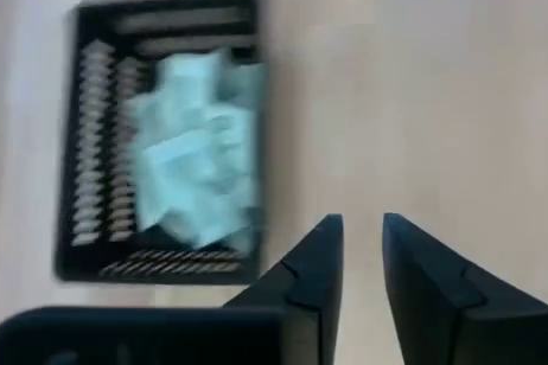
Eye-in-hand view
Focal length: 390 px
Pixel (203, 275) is 0.049 meters above the table.
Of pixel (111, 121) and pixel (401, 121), pixel (401, 121) is lower.
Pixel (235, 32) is 0.024 meters above the table.
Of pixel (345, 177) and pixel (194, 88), pixel (345, 177) is lower.
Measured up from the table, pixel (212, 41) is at 0.016 meters.
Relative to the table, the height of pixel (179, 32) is 0.027 meters.
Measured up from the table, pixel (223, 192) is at 0.037 meters.
